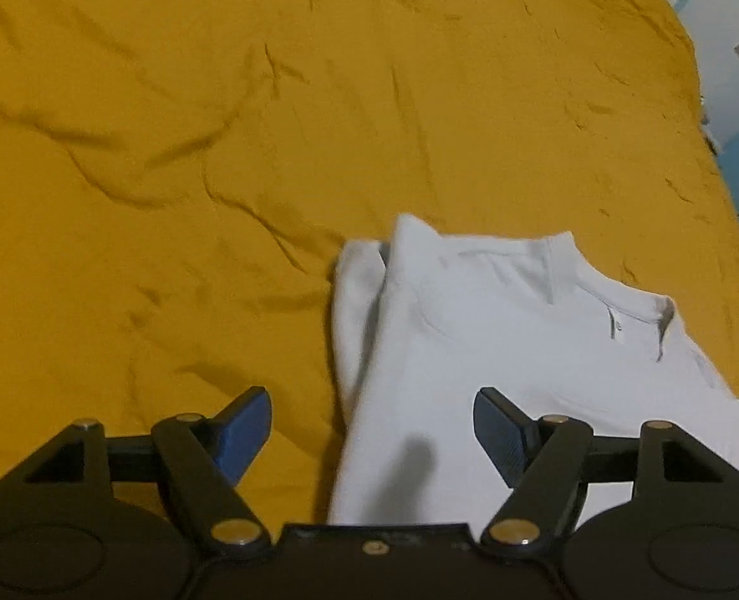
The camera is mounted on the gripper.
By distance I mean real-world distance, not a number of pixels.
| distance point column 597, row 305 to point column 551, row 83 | 31 cm. |
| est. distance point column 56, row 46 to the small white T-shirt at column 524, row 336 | 29 cm. |
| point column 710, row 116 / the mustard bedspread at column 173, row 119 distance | 231 cm. |
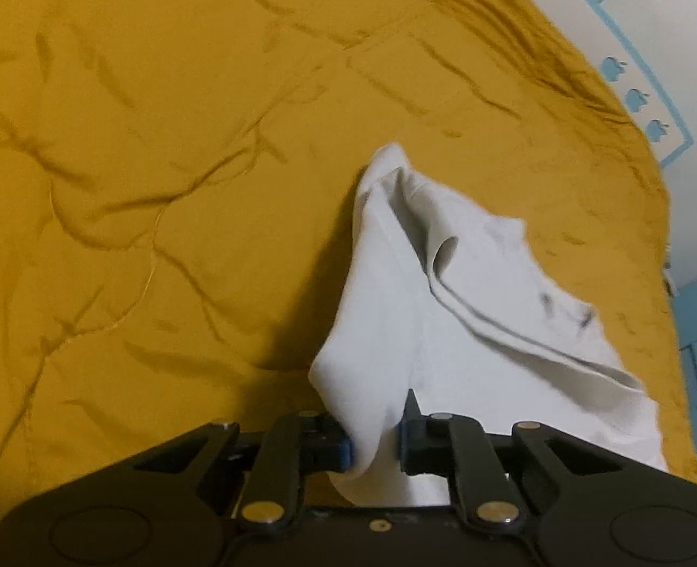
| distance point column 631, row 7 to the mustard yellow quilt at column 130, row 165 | 177 cm. |
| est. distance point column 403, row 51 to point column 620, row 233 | 69 cm. |
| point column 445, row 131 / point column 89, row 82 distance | 39 cm. |
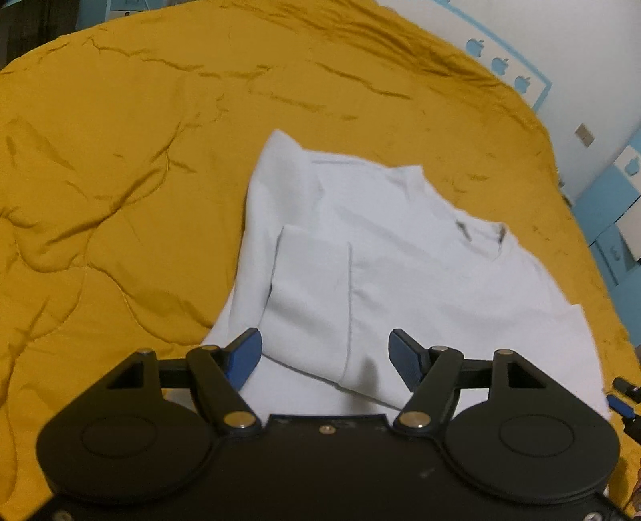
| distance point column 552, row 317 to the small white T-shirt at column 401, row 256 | 23 cm. |
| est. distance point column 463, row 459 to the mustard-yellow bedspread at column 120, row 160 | 28 cm. |
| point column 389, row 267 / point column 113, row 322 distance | 20 cm. |
